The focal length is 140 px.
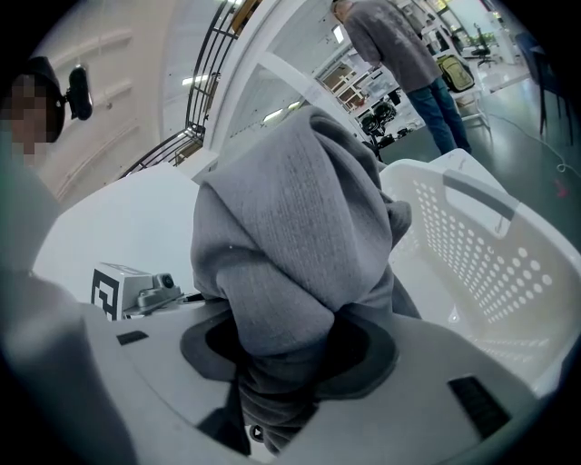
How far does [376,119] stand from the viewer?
156.9cm

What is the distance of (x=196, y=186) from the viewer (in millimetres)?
1268

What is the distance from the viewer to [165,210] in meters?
0.952

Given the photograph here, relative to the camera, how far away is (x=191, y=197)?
1.173m

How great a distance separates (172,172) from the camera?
1.135 meters

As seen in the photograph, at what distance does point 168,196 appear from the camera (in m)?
1.014
